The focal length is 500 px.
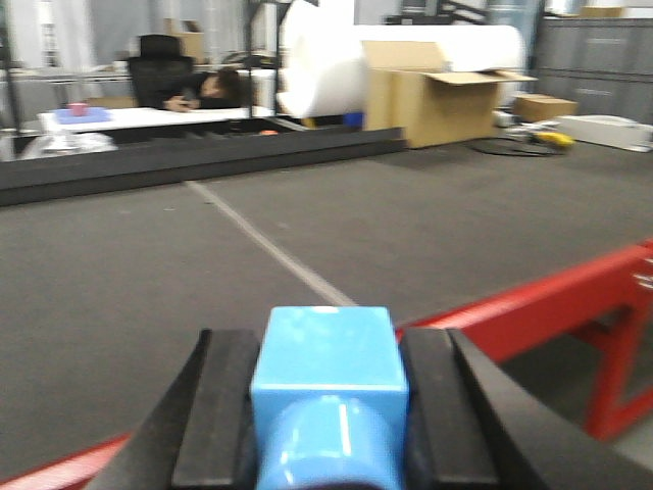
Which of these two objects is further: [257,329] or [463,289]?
[463,289]

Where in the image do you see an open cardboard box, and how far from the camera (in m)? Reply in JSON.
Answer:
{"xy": [429, 87], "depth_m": 1.612}

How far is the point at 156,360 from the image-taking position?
622 mm

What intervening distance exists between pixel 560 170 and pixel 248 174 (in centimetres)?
86.4

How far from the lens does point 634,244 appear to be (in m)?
0.90

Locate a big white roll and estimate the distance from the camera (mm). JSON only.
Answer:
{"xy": [337, 50], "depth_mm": 1845}

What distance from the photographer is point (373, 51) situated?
177.5 cm

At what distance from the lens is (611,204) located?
1.16 m

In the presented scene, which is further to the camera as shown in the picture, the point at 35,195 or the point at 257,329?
the point at 35,195

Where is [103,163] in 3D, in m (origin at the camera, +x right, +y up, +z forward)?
(-0.525, 0.152, 1.212)

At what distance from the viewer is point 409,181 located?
1.34 meters

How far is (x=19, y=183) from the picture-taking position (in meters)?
1.14

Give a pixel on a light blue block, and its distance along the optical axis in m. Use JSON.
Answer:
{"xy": [329, 358], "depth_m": 0.098}

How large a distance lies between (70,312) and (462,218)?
0.75 metres

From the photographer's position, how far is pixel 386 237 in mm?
993

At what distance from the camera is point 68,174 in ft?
3.88

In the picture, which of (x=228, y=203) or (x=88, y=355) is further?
(x=228, y=203)

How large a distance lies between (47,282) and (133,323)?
208 millimetres

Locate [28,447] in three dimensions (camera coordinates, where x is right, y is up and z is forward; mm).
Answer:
(-286, -211, 493)

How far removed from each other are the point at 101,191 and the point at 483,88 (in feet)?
4.14
